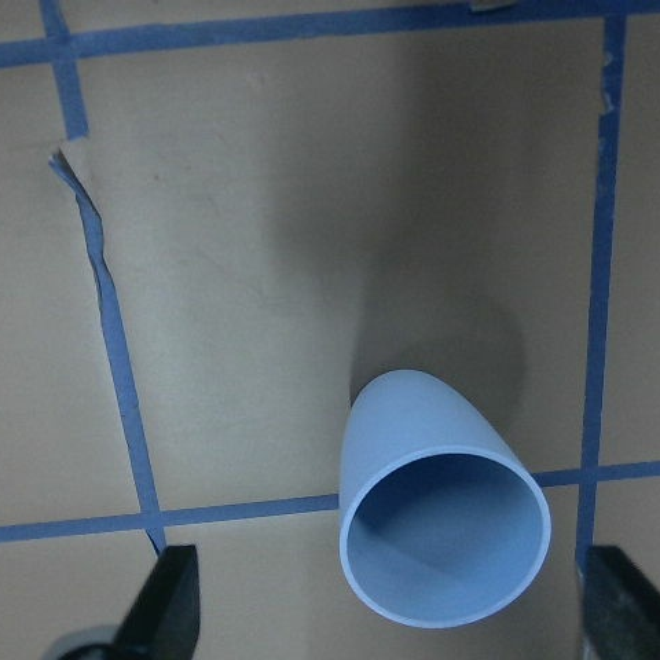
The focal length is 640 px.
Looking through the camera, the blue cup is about 27.3 cm away.
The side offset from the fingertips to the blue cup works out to 3.4 cm right.
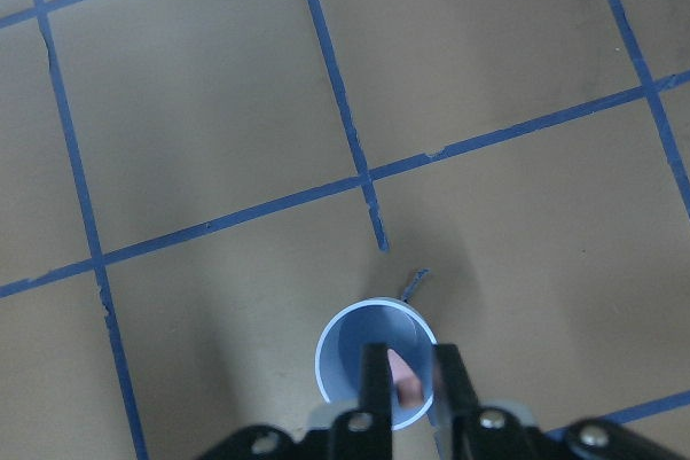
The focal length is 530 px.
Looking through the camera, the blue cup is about 40.7 cm away.
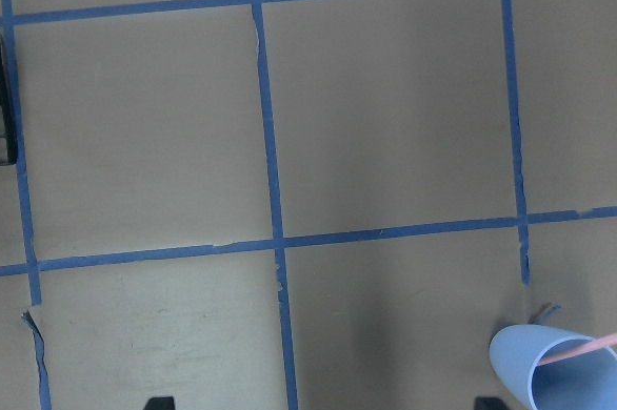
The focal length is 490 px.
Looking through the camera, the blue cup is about 43.1 cm away.
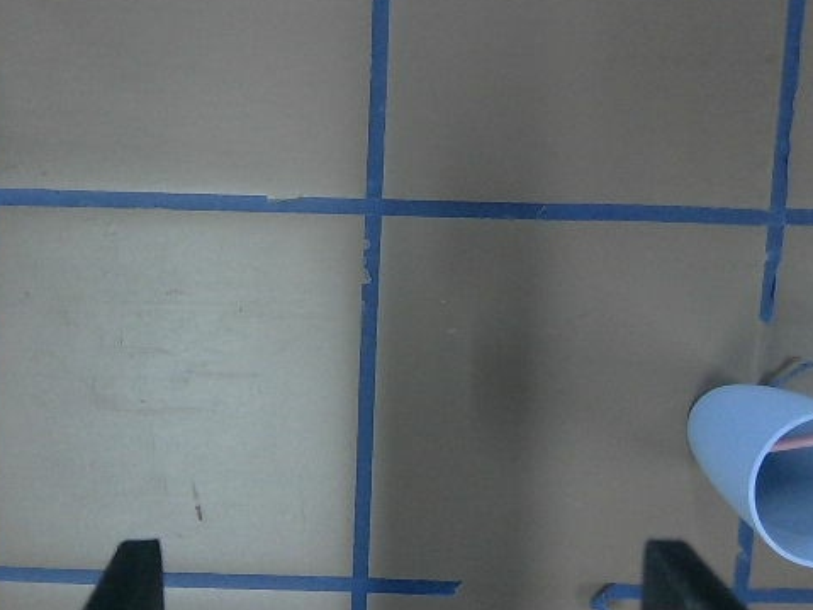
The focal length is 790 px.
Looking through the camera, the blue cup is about 43.6 cm away.
